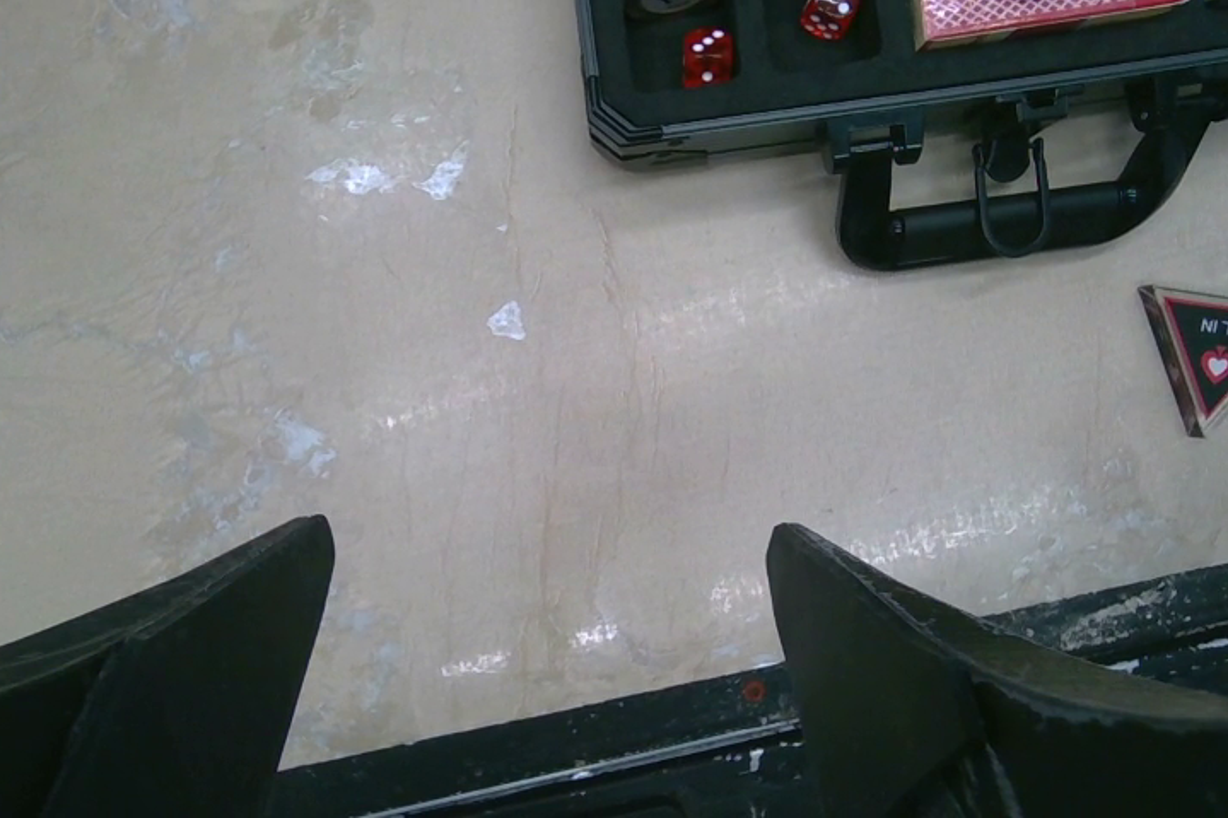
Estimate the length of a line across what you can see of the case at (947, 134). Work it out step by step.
Physical size ≈ 23.6 cm
Endpoints: (591, 134), (1203, 134)
Size in pixels = 1203 - 591 = 612 px
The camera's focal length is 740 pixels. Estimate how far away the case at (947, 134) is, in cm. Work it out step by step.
Depth = focal length * physical size / size in pixels = 740 * 23.6 / 612 = 28.5 cm
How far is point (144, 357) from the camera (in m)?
0.34
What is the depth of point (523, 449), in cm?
33.5
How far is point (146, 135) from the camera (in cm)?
33.2
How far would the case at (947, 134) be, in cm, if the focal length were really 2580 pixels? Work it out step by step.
Depth = focal length * physical size / size in pixels = 2580 * 23.6 / 612 = 99.5 cm
